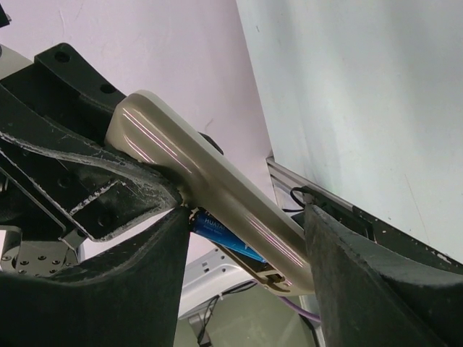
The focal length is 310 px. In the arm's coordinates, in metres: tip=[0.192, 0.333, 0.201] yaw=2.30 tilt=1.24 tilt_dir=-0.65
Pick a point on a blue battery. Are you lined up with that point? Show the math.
Blue battery: at (208, 228)
Going straight down, the gripper lands at: (247, 210)
Error right in the picture ≈ 0.003 m
Error up in the picture ≈ 0.002 m
Picture right, in the arm's axes = (cos(yaw), sin(yaw)) = (cos(2.30), sin(2.30)) = (-0.666, 0.746)
Picture up, in the arm's axes = (-sin(yaw), cos(yaw)) = (-0.746, -0.666)
Move = error right × picture right + error up × picture up = 0.003 × (-0.666, 0.746) + 0.002 × (-0.746, -0.666) = (-0.003, 0.001) m
Target = tip + move = (0.192, 0.333) + (-0.003, 0.001) = (0.189, 0.334) m
Length of the move = √((-0.003)² + 0.001²) = 0.003 m
Lined up (within 0.02 m)? 0.003 < 0.02, so yes
